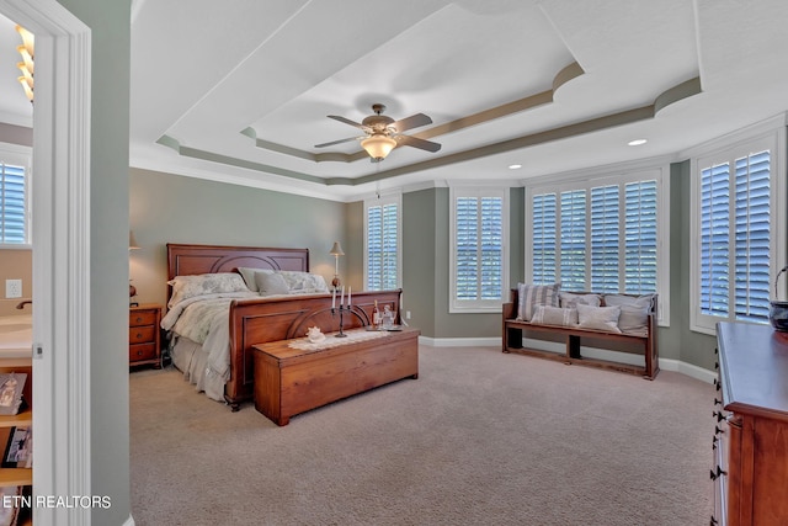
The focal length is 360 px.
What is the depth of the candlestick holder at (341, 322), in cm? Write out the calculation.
Opposite edges: (340, 304), (343, 338)
Real span ≈ 33.0 cm
Span in the image = √((343 − 340)² + (338 − 304)²) = 34 px
Distance from the camera = focal length × real span ÷ span in the image = 360 × 33.0 ÷ 34 = 349.4 cm
